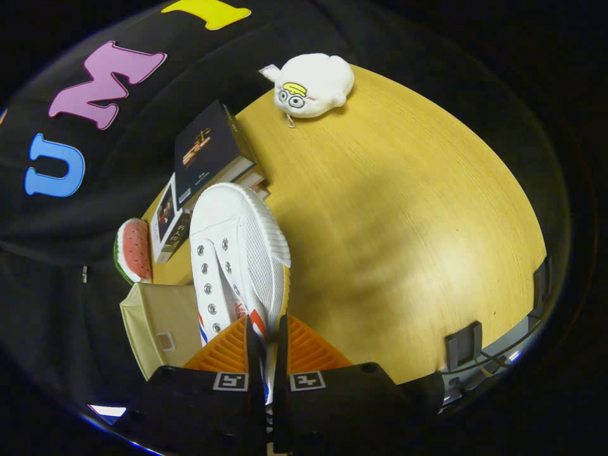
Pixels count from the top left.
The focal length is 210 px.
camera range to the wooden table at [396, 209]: 28 cm.
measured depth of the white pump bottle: Can't see any white pump bottle.
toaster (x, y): Not in the image.
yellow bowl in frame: No.
